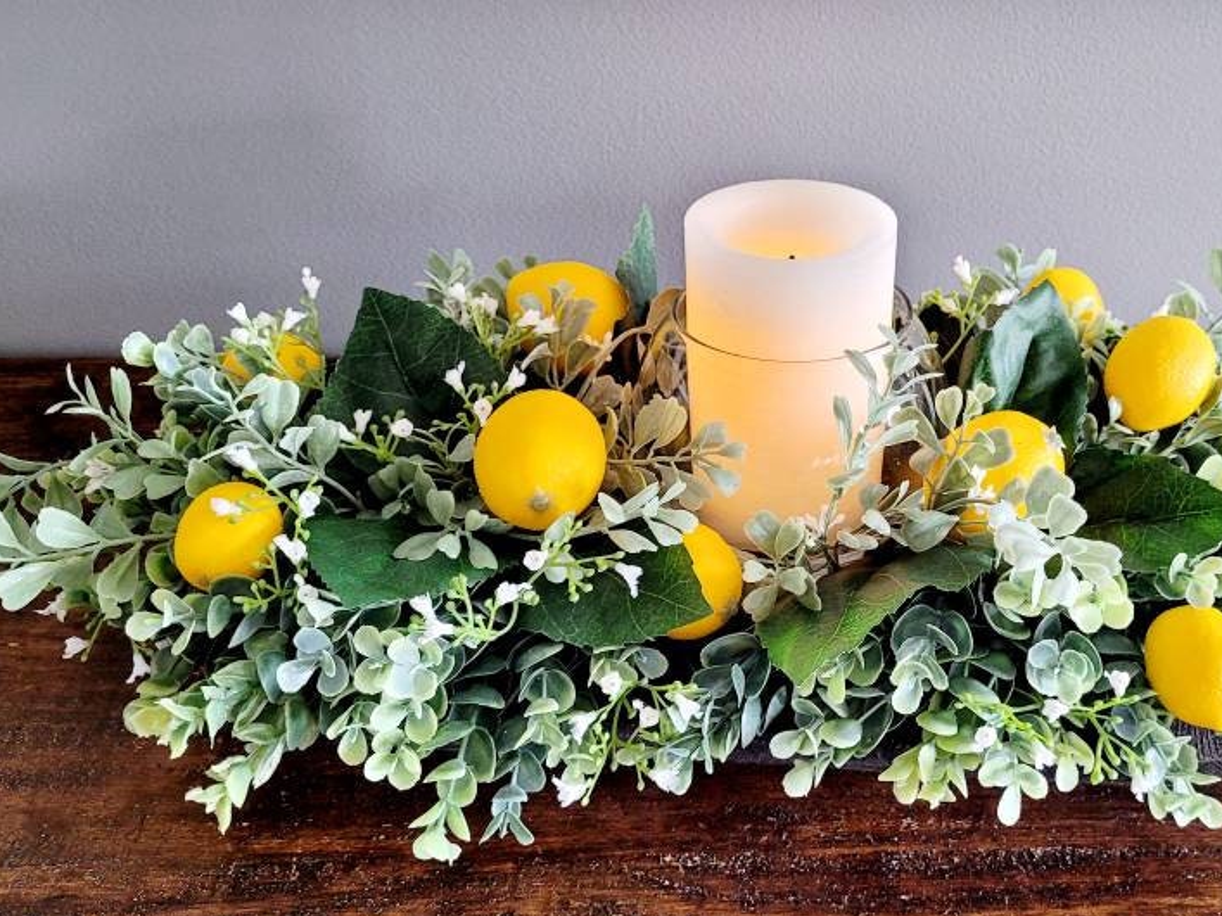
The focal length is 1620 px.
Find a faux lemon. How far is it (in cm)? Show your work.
Location: (540, 458)
Edge pixels: (503, 521), (574, 398)
Apparent size = √((574 - 503)² + (521 - 398)²) = 142 px
Physical size ≈ 5.2 cm
Depth = focal length · physical size / apparent size = 1620 · 5.2 / 142 = 59.3 cm
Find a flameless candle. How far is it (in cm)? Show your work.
Location: (783, 330)
Edge pixels: (745, 540), (801, 180)
Apparent size = √((801 - 745)² + (540 - 180)²) = 364 px
Physical size ≈ 13.8 cm
Depth = focal length · physical size / apparent size = 1620 · 13.8 / 364 = 61.4 cm
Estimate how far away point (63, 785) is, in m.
0.64
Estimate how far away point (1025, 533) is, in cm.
56.6
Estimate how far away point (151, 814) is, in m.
0.62
